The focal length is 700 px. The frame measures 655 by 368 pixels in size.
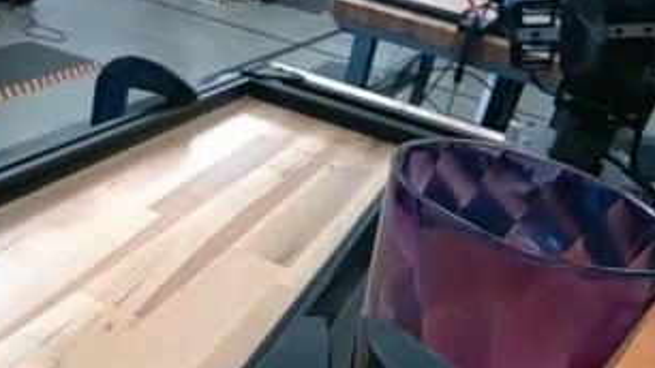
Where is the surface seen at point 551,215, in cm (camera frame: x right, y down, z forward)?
(7.9, 1.1, 25.0)

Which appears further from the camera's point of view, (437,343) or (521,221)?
(521,221)

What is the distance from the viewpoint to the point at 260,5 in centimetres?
505.9

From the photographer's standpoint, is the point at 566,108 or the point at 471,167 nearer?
the point at 471,167

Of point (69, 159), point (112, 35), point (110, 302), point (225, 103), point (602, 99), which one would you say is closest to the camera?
point (110, 302)

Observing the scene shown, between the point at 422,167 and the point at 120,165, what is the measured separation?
1.236 feet

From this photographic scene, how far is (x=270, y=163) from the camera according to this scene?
63.3 cm

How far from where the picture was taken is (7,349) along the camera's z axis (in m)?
0.328

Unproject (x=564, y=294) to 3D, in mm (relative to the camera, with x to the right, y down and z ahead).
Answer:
(61, 29, 182)

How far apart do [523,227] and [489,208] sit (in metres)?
0.014

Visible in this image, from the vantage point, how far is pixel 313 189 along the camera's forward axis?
604 mm

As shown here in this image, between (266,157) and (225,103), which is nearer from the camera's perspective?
(266,157)

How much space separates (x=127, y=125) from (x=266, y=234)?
0.582ft

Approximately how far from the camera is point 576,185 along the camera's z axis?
24.8 cm

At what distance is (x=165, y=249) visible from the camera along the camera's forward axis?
0.453 m

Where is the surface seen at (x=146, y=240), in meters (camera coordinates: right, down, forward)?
(-0.122, 0.038, 0.458)

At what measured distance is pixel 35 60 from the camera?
11.197 feet

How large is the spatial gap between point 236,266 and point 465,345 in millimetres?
278

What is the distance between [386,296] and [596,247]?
0.080 m

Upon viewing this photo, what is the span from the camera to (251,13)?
4.899m

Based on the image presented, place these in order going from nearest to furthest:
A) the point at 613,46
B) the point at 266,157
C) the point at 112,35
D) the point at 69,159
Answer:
the point at 69,159
the point at 613,46
the point at 266,157
the point at 112,35

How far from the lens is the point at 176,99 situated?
674mm

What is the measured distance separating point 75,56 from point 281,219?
3.369 m
